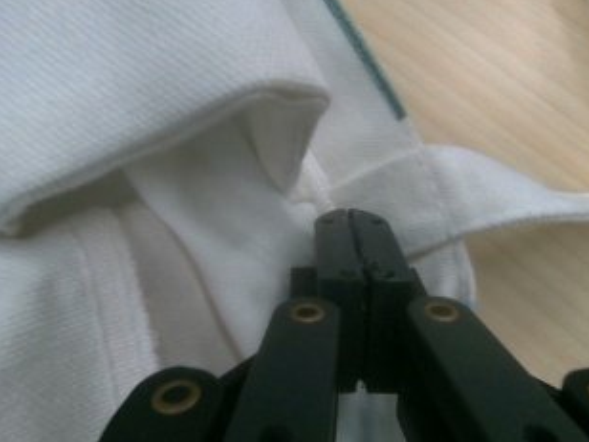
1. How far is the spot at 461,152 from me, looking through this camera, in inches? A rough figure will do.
Roughly 5 inches.
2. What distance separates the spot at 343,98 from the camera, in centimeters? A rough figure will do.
Roughly 14 centimeters.
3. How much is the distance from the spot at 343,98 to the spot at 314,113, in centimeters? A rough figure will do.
Roughly 5 centimeters.
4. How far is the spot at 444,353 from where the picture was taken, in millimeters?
Roughly 60 millimeters.
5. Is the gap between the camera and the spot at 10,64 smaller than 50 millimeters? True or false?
False.
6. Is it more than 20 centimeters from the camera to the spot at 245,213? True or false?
False.
